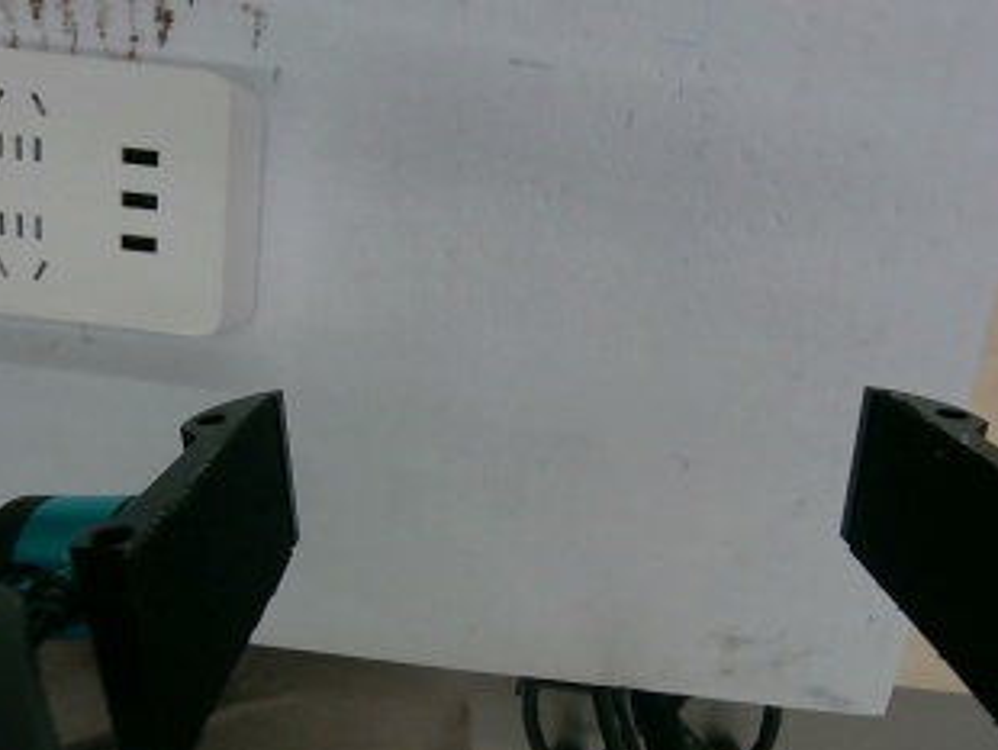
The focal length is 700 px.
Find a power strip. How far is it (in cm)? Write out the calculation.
Pixel: (37, 191)
Edge pixels: (16, 314), (46, 55)
Size in pixels = √((46 − 16)² + (314 − 55)²) = 261 px
Actual size ≈ 8.5 cm
Distance = focal length × actual size ÷ size in pixels = 700 × 8.5 ÷ 261 = 22.8 cm
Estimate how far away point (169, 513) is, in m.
0.070
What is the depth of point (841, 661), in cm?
27.7
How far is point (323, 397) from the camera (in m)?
0.268
